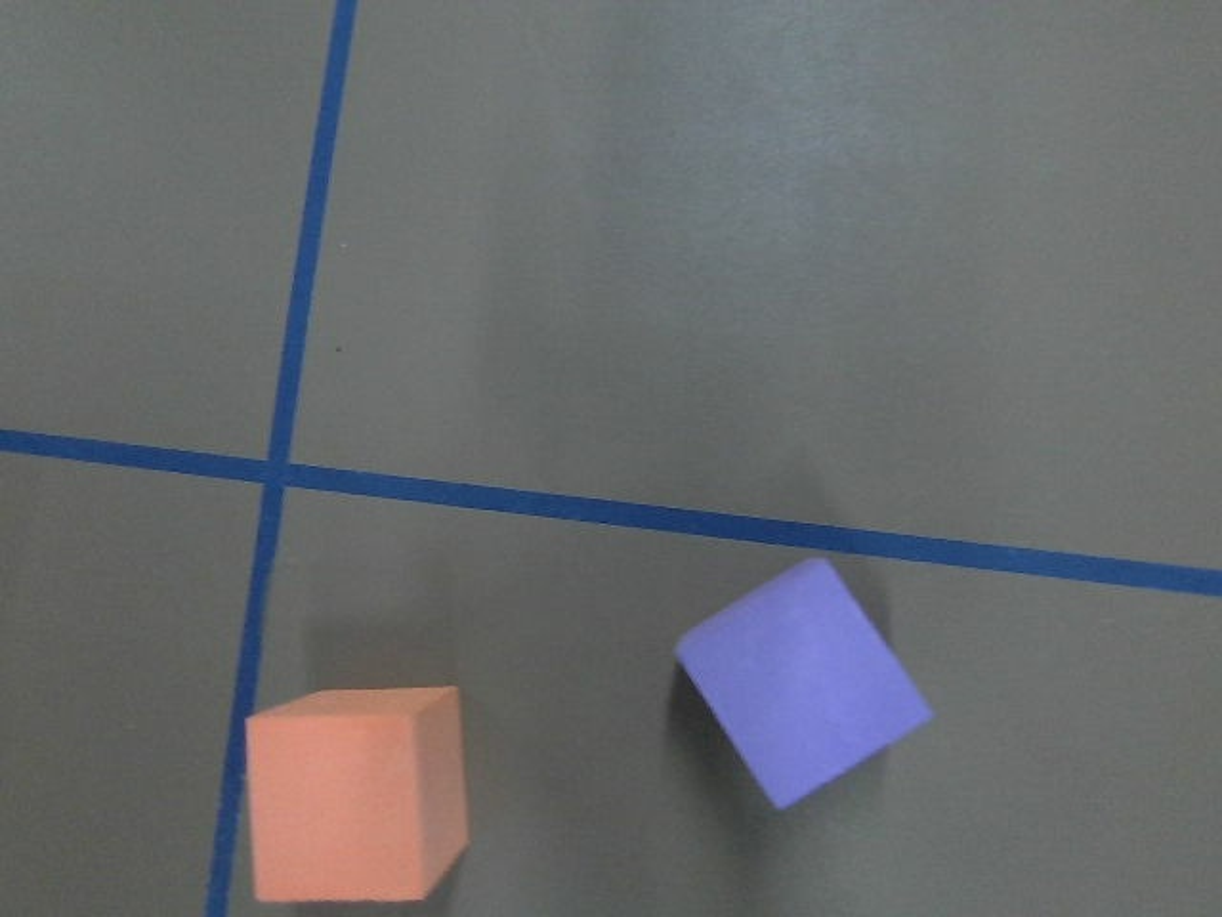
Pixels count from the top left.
After a horizontal flip of the picture, which one should I tell a viewer is the rightmost, the purple block at (x=808, y=692) or the orange block at (x=358, y=784)?
Answer:
the orange block
If the image were cropped to keep only x >= width / 2, would the orange block at (x=358, y=784) be cut out?
Answer:
yes
Suppose the purple block at (x=808, y=692) and a cup placed at the exact middle of the image trade positions. Which way does the purple block at (x=808, y=692) travel, left or right?
Answer:
left
